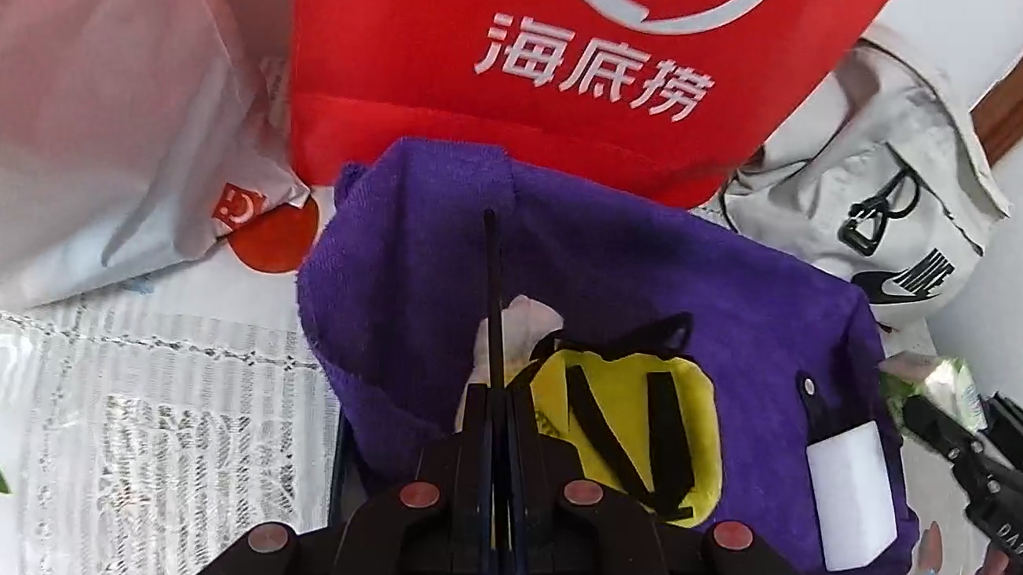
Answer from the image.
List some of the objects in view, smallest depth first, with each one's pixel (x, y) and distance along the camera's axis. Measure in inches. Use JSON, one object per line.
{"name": "white cloth", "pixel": [526, 321], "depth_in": 7.0}
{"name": "yellow black pouch", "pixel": [639, 414], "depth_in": 7.1}

